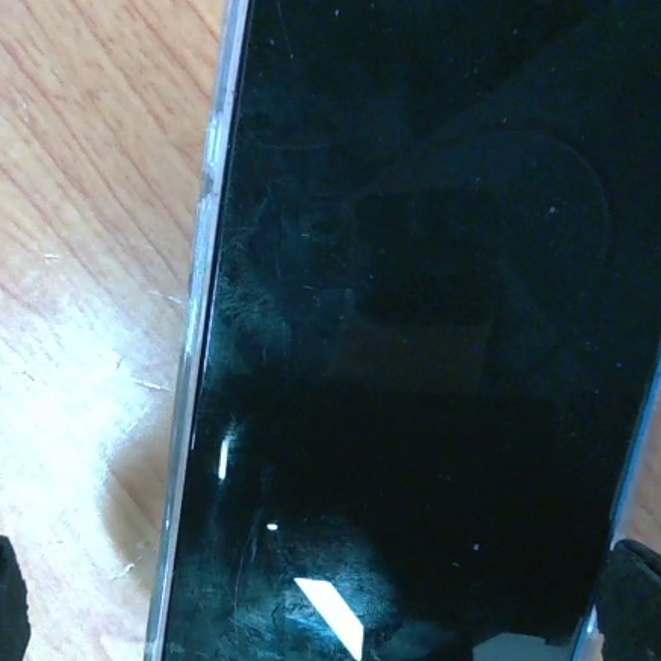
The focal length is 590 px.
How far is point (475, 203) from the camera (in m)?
0.100
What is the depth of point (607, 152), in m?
0.097
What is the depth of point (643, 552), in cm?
8.5
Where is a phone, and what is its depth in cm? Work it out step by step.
Position in the image: (454, 200)
Edge pixels: (188, 332), (656, 388)
Apparent size = sqrt((656 - 188)^2 + (388 - 332)^2) = 471 px
Actual size: about 8.4 cm
Depth = focal length * actual size / apparent size = 590 * 8.4 / 471 = 10.5 cm
